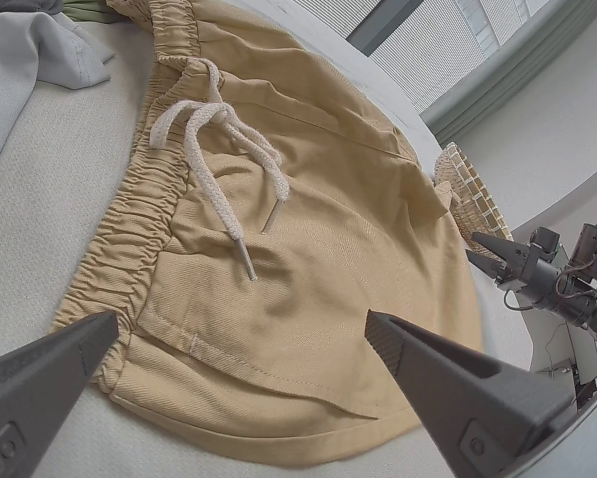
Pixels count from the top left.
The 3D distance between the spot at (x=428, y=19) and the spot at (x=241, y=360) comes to 1647 millimeters.
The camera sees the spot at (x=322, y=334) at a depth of 152 millimeters.
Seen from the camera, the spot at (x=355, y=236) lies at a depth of 225 millimeters.
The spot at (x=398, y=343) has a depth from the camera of 93 millimeters.
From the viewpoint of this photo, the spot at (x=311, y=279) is 159 millimeters away.
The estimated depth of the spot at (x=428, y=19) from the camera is 1059 millimeters.
